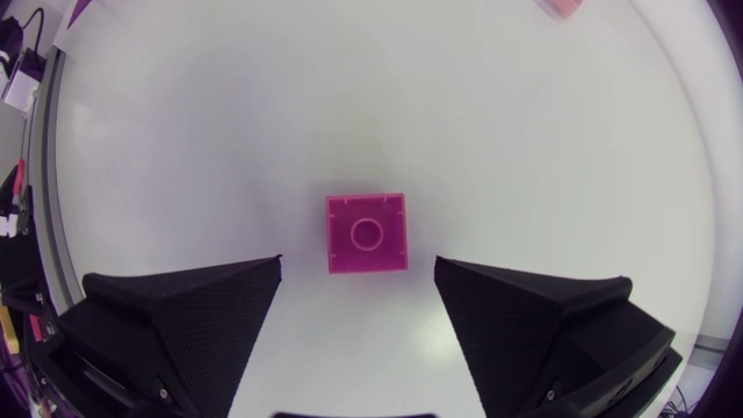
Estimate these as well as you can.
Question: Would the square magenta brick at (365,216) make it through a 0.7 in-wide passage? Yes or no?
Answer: no

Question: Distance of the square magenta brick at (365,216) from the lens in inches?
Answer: 4.3 in

